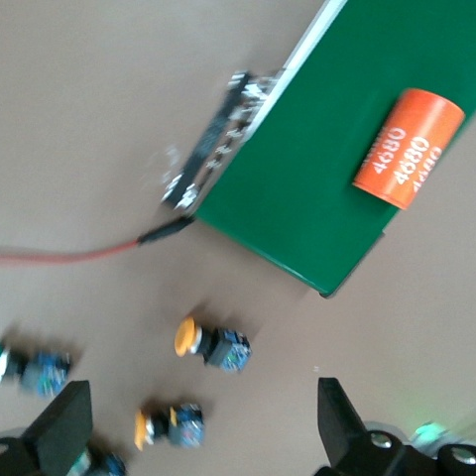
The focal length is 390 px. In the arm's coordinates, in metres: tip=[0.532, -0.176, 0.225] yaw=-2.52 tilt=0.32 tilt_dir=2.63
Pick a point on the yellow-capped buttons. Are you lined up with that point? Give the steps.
Yellow-capped buttons: at (213, 342)
Where the gripper would land: (187, 220)
Gap right in the image ≈ 0.019 m
Gap up in the image ≈ -0.134 m
Image right, in the arm's axes = (cos(yaw), sin(yaw)) = (cos(-2.52), sin(-2.52)) = (-0.813, -0.582)
Image up, in the arm's axes = (-sin(yaw), cos(yaw)) = (0.582, -0.813)
Move = gap right · image right + gap up · image up = 0.019 · (-0.813, -0.582) + (-0.134) · (0.582, -0.813) = (-0.093, 0.098) m
Target = tip + move = (0.532, -0.176) + (-0.093, 0.098) = (0.439, -0.078) m
Length of the move = √((-0.093)² + 0.098²) = 0.135 m
Lined up (within 0.02 m)? 0.135 ≥ 0.02, so no
